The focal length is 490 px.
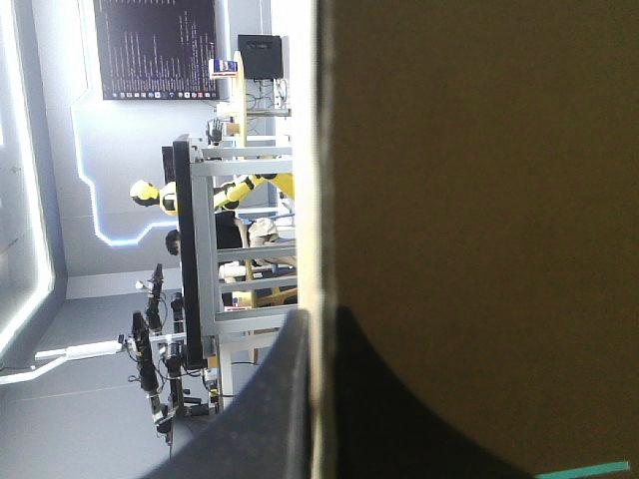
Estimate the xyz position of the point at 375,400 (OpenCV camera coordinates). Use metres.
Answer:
(0.009, 0.029, 0.077)

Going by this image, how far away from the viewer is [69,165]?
16.316 feet

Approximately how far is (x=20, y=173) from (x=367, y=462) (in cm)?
524.6

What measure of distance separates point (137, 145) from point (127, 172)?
298mm

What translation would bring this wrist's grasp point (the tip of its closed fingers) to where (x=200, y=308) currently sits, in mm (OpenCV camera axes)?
(-424, 313, 1690)

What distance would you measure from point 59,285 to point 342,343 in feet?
18.268

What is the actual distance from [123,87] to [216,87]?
901 millimetres

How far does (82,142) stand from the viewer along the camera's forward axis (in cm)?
496.9

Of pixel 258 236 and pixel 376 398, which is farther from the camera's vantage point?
pixel 258 236

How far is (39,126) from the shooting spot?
4755 millimetres

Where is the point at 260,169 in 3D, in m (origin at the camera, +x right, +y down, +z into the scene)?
(-0.192, -0.158, 1.703)

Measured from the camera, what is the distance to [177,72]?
502.6 cm

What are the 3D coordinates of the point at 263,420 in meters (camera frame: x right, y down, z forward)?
(-0.008, 0.030, 0.072)

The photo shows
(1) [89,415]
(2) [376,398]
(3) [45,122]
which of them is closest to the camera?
(2) [376,398]

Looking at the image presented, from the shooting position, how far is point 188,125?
513.2 cm

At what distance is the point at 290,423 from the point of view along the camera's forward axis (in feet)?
0.236

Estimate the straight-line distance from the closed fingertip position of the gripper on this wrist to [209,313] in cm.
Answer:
178.3

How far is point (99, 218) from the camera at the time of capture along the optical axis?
5.131 meters

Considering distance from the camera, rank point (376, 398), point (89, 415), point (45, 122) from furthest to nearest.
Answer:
point (45, 122)
point (89, 415)
point (376, 398)

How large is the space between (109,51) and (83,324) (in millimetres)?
2645

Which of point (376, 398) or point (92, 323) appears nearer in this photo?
point (376, 398)

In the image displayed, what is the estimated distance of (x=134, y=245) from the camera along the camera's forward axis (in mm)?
5271

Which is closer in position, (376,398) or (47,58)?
(376,398)

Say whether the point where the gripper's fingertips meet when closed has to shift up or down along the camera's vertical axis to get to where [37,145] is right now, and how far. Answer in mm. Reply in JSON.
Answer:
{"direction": "up", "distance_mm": 690}

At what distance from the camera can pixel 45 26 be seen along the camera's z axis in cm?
471.8

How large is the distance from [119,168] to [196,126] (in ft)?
2.921

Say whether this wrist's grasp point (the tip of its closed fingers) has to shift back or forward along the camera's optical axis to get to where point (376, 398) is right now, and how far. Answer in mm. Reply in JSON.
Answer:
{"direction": "back", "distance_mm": 42}
